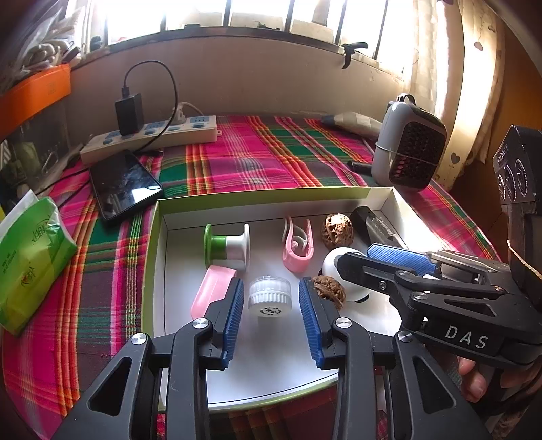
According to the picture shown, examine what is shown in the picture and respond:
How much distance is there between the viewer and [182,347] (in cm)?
6.2

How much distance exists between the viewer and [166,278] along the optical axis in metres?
0.141

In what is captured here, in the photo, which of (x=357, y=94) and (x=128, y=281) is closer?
(x=128, y=281)

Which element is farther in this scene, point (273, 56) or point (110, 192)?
point (273, 56)

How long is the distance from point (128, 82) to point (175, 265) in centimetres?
43.7

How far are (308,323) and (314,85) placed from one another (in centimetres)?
53.9

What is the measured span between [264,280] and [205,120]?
0.311 m

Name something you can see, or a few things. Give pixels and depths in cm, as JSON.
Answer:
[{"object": "box", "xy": [154, 257], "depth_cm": 12.7}, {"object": "spool", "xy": [227, 245], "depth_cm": 13.9}]

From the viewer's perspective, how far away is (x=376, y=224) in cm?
18.2

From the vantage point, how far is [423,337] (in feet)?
0.190

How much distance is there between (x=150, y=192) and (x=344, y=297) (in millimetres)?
208

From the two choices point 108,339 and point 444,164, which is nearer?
point 108,339

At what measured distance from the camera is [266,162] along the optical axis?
10.56 inches

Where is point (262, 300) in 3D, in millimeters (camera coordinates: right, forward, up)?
(-5, 116, -40)

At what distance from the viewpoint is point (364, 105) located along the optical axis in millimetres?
493

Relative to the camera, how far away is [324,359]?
6.4 centimetres

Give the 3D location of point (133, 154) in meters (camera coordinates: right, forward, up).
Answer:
(-0.203, 0.245, 0.112)

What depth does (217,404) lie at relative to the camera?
0.289 feet
